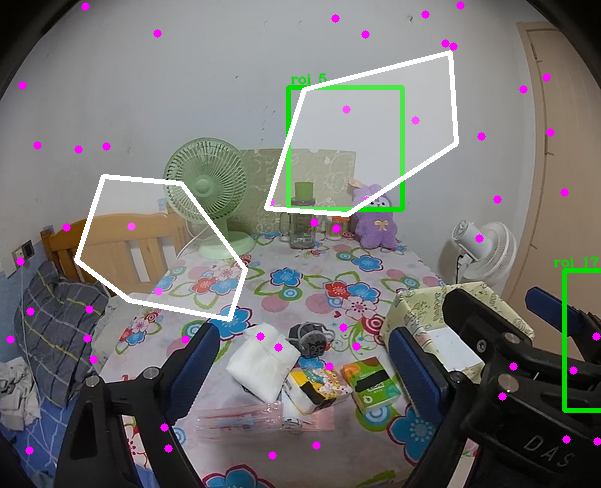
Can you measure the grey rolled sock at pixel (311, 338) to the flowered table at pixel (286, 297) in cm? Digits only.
15.7
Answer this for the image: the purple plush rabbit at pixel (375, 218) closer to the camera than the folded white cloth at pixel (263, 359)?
no
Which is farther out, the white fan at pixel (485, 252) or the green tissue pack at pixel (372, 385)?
white fan
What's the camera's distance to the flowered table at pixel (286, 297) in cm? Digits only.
45.8
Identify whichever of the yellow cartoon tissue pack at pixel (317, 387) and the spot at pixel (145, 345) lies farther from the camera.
spot at pixel (145, 345)
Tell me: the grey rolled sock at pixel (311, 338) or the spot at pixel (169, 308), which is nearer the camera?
grey rolled sock at pixel (311, 338)
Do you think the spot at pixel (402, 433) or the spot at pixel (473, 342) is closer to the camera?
spot at pixel (473, 342)
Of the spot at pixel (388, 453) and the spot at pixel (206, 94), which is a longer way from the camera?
spot at pixel (206, 94)
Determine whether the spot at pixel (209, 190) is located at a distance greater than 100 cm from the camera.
no
